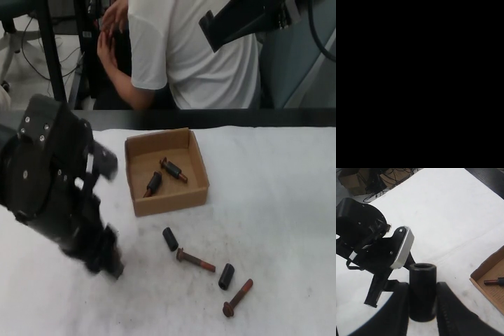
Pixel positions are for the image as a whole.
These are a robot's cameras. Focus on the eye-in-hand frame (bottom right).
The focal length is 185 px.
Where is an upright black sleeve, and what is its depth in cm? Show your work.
Location: (422, 279)
Edges: (422, 263), (422, 321)
Size in pixels = 321 - 263 = 58 px
Actual size ≈ 3.5 cm
Distance = focal length · actual size / size in pixels = 185 · 3.5 / 58 = 11.2 cm
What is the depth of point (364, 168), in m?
1.976
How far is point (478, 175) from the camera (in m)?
0.648
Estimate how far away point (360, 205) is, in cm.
26.9
